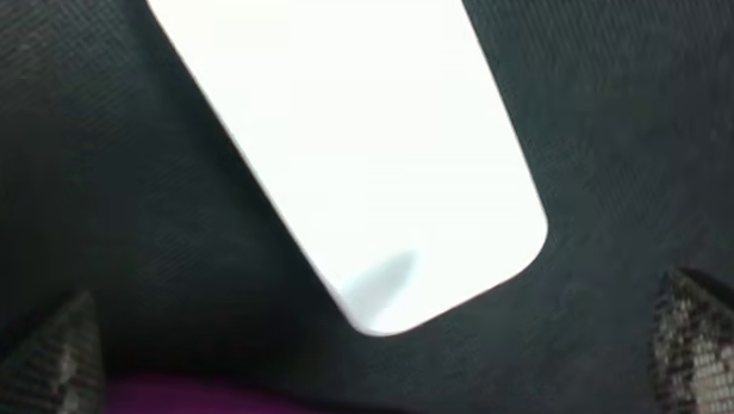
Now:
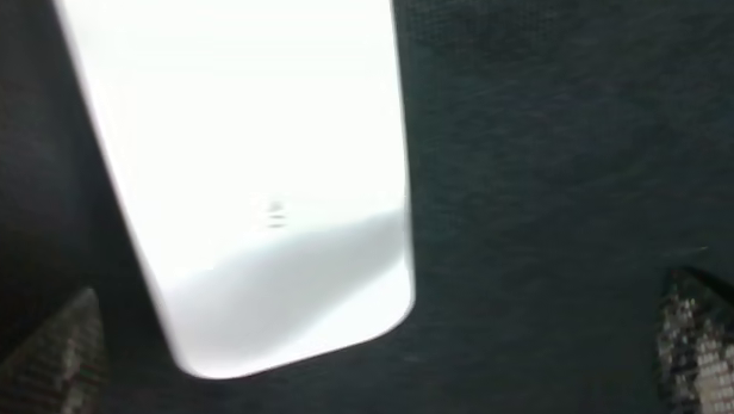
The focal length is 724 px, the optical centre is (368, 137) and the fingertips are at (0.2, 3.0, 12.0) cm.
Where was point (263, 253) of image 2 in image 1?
[407, 221]
